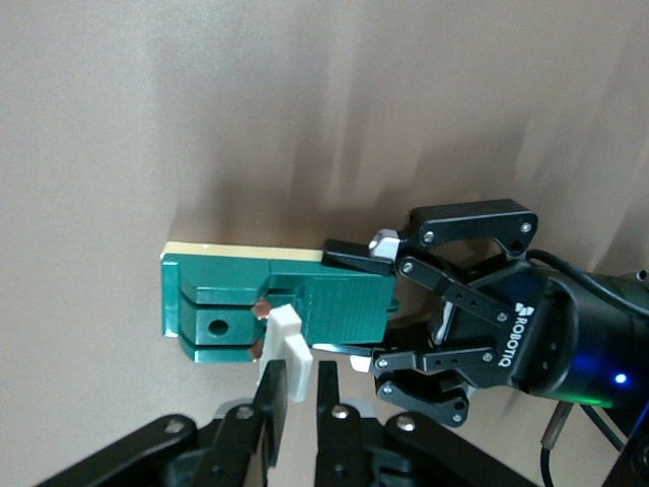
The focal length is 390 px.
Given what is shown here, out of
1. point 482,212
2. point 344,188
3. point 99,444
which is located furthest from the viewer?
point 99,444

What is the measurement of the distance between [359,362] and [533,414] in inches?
7.57

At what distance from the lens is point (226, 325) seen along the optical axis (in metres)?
0.185

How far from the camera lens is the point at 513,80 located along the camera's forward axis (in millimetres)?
211

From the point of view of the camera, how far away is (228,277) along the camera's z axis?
184 mm

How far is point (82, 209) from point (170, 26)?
9.8 cm

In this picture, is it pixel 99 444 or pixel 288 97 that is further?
pixel 99 444

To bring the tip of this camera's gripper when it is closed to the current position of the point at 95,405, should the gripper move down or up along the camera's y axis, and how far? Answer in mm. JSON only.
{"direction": "down", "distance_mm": 40}

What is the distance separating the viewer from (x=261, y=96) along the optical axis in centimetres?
19.1

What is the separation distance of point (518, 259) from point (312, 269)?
107mm

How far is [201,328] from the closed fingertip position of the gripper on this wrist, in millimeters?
53

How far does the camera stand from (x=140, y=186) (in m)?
0.197

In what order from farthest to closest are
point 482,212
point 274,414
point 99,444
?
1. point 99,444
2. point 482,212
3. point 274,414

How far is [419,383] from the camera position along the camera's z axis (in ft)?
0.772

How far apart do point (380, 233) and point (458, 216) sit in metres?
0.041

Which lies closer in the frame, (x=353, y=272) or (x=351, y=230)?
(x=353, y=272)

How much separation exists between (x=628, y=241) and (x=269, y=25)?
0.884ft

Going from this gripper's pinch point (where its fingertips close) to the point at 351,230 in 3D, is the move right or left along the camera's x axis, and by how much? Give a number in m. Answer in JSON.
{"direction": "right", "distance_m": 0.025}

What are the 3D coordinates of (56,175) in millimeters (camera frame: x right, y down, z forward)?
(-131, -34, 188)

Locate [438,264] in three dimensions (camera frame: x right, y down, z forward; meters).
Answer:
(0.059, 0.010, 0.208)

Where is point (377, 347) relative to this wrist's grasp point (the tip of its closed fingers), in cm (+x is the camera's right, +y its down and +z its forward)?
(4.0, -0.1, 6.3)

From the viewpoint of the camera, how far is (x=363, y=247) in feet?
0.702

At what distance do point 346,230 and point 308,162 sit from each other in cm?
4.5

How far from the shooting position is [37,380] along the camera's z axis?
228mm

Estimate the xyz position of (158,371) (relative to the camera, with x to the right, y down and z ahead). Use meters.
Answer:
(-0.104, 0.078, 0.241)

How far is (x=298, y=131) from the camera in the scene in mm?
201

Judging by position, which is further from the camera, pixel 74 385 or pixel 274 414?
pixel 74 385
